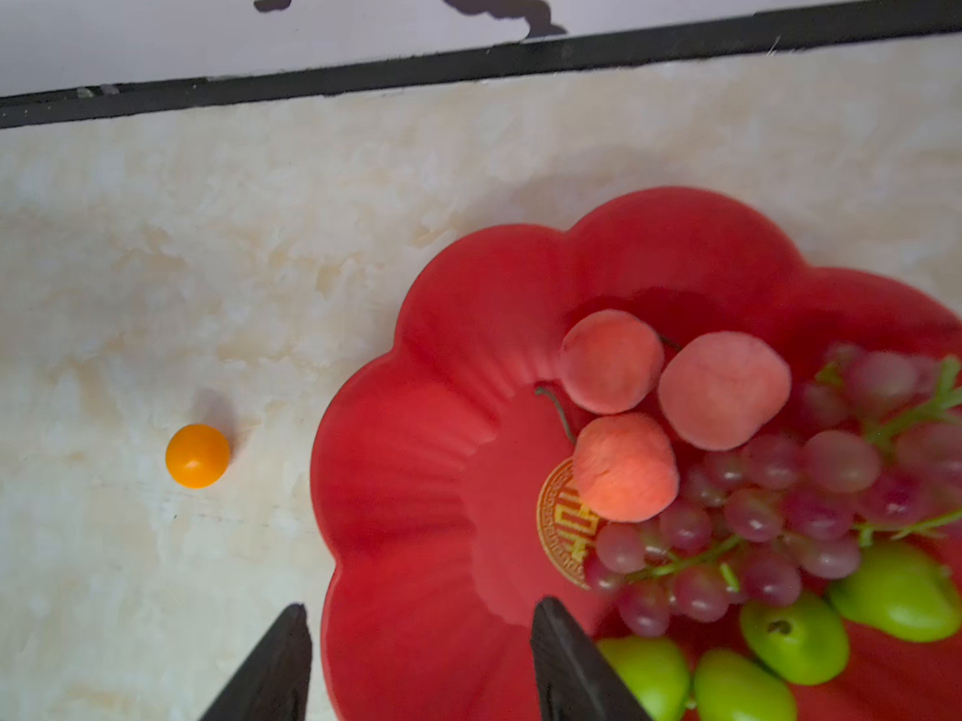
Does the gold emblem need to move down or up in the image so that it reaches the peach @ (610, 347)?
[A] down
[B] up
B
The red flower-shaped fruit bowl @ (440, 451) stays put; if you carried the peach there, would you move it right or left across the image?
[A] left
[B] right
A
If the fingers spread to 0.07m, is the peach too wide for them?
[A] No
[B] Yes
A
